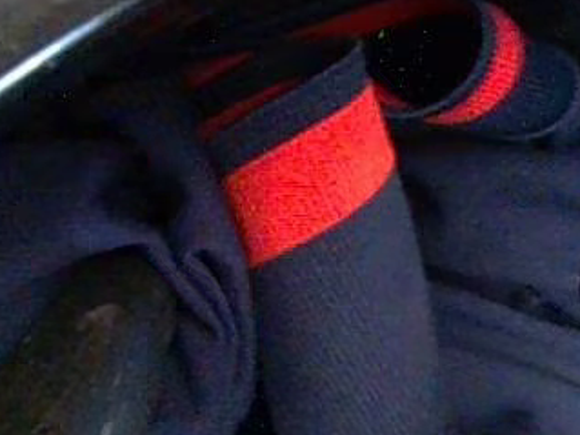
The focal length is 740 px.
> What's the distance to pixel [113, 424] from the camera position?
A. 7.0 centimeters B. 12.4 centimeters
A
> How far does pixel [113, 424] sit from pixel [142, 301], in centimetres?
1.7 centimeters.
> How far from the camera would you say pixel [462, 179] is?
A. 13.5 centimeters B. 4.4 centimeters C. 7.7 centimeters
A
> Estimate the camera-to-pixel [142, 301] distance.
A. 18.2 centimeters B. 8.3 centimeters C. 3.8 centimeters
B
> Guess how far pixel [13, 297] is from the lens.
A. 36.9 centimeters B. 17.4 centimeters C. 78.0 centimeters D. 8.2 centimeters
D
